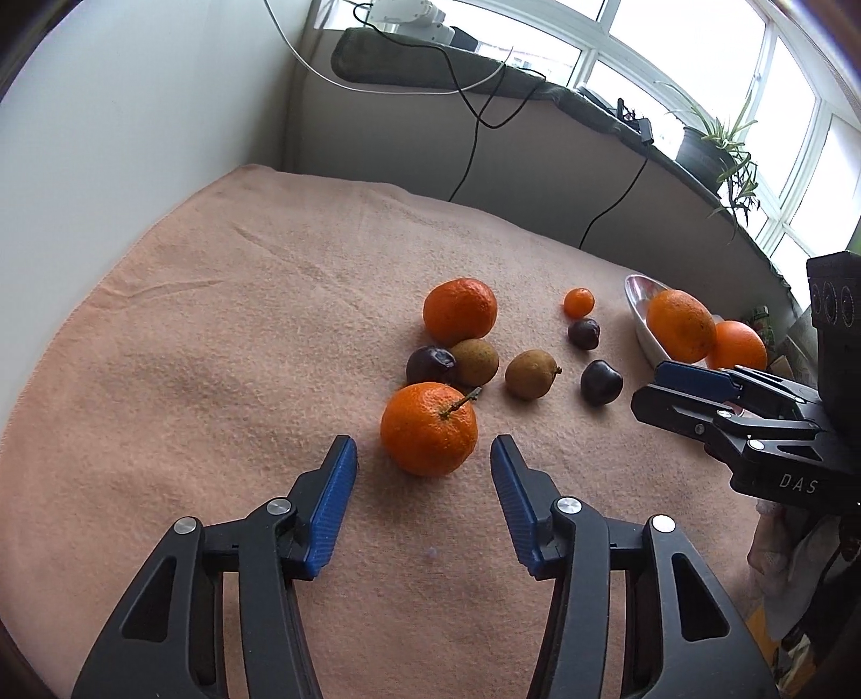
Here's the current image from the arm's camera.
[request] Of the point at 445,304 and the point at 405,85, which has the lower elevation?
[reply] the point at 445,304
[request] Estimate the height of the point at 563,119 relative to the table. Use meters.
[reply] 0.142 m
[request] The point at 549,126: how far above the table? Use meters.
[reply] 0.123 m
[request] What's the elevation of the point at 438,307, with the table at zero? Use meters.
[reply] 0.019 m
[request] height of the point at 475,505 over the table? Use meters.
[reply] 0.000 m
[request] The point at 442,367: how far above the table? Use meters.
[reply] 0.016 m
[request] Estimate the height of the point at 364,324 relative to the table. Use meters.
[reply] 0.000 m
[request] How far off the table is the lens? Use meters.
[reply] 0.122 m
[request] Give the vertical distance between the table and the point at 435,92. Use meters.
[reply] 0.112 m
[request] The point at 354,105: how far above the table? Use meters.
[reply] 0.068 m
